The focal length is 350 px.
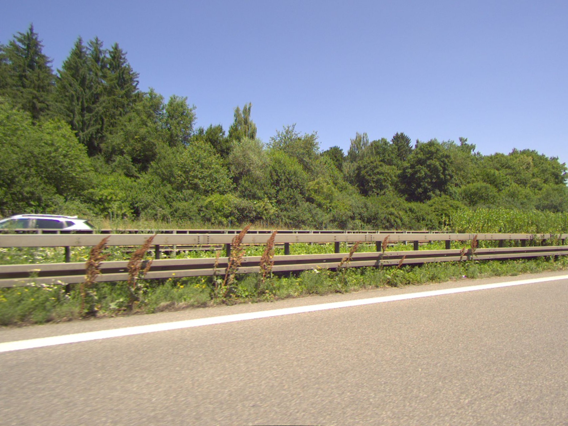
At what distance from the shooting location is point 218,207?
114ft

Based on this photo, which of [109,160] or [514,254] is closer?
[514,254]

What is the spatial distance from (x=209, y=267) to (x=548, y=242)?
12.2m

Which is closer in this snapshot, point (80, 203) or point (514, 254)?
point (514, 254)

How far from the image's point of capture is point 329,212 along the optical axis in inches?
1612

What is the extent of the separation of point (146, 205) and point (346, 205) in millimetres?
22598

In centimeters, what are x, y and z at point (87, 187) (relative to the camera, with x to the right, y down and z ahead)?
(-1805, -224, 3217)

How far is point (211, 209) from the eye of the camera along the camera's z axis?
34.3 metres

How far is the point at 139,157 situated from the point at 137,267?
45.9 meters

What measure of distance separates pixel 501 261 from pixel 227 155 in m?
34.0

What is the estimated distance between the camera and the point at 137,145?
41.4 meters

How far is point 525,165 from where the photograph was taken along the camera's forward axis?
7825 centimetres

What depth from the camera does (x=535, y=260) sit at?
11490mm

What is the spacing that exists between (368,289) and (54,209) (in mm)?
29771

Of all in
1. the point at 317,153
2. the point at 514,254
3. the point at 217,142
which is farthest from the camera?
the point at 317,153

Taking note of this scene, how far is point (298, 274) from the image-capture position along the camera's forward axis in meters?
7.23

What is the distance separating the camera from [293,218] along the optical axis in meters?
38.1

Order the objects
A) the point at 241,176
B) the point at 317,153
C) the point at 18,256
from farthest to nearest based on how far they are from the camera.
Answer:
the point at 317,153 > the point at 241,176 > the point at 18,256

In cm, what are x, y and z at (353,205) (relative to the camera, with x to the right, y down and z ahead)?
(868, -95, 4364)

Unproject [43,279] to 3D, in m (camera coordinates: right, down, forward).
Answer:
(-3.48, 0.93, 5.07)

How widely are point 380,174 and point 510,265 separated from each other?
1977 inches

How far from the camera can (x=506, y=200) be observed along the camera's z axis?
66.2m

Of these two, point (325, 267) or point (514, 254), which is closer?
point (325, 267)
